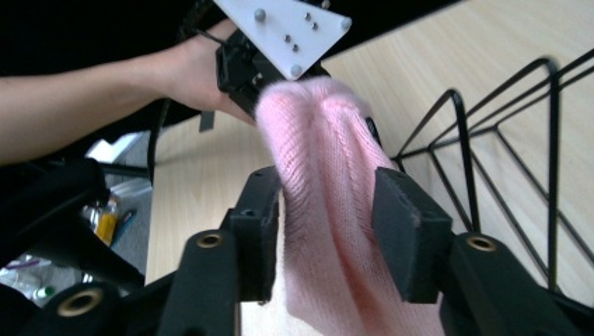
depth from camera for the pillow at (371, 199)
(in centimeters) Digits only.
can't see any pillow

